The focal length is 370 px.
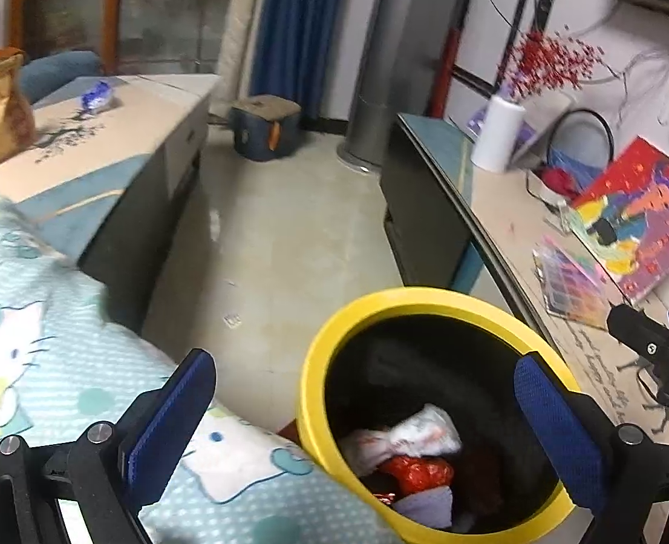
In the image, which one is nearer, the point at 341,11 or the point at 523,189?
the point at 523,189

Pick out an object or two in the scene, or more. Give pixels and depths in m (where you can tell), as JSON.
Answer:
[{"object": "blue wrapper", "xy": [98, 96], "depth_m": 0.867}, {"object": "Hello Kitty blanket", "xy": [6, 327]}, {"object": "brown paper bag", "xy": [0, 109]}, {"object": "red wrapper", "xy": [417, 472], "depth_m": 0.438}, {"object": "yellow-rimmed black bin", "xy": [320, 370], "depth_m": 0.287}]

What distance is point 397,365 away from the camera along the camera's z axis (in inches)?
16.59

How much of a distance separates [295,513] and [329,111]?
2102 millimetres

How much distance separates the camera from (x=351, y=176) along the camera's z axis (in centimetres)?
171.6

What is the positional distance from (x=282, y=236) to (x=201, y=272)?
0.32 m

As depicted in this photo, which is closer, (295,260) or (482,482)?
(482,482)

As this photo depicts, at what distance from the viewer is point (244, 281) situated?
1.09 m

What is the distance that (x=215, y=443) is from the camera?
18.2cm

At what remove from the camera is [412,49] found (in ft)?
4.69

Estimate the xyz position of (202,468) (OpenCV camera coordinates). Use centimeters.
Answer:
(-7.1, 10.3, 16.8)

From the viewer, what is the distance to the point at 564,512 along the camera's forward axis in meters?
0.20

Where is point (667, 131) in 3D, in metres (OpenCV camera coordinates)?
(0.737, -0.306, 0.531)

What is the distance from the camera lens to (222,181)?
1.51m

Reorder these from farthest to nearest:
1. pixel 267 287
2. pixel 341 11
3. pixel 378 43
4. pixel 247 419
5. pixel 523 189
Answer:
pixel 341 11 → pixel 378 43 → pixel 267 287 → pixel 523 189 → pixel 247 419

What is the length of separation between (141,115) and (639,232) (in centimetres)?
128.1

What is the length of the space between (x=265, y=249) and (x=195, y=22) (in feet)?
5.30

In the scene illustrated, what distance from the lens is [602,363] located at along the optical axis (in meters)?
0.44
